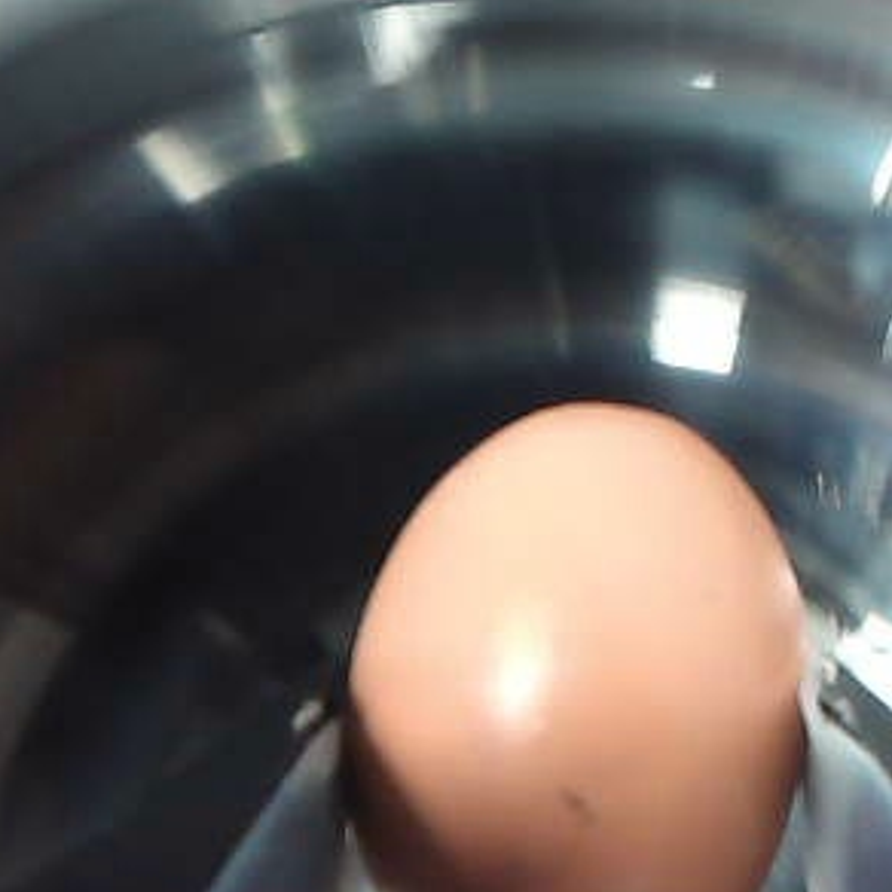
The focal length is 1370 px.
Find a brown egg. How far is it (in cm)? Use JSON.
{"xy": [575, 734], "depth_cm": 10.5}
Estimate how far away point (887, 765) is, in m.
0.107
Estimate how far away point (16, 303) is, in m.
0.193
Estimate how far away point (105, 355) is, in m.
0.205
